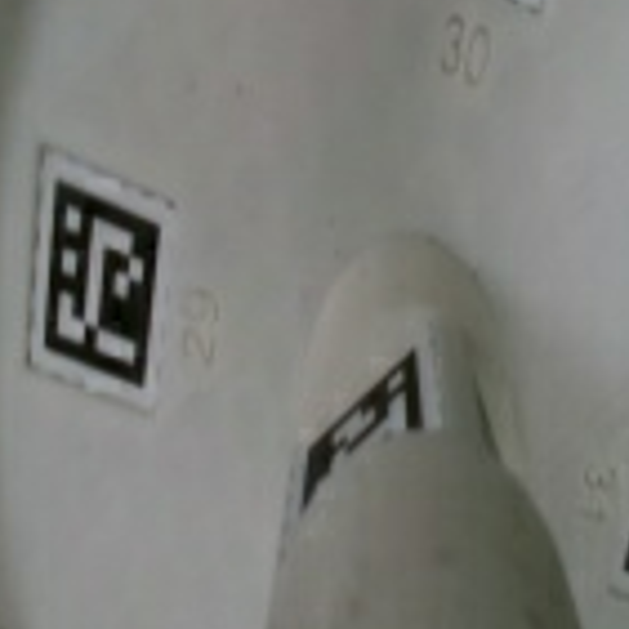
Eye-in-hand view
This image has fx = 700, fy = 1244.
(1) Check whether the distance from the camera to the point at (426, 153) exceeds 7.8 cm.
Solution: Yes
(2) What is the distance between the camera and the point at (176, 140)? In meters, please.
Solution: About 0.139 m
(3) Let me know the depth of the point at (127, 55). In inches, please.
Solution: About 5.4 in
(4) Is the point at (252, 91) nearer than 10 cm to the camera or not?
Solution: No
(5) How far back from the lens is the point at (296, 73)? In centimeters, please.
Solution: About 13.5 cm
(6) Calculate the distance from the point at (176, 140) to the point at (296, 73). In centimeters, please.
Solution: About 2.4 cm
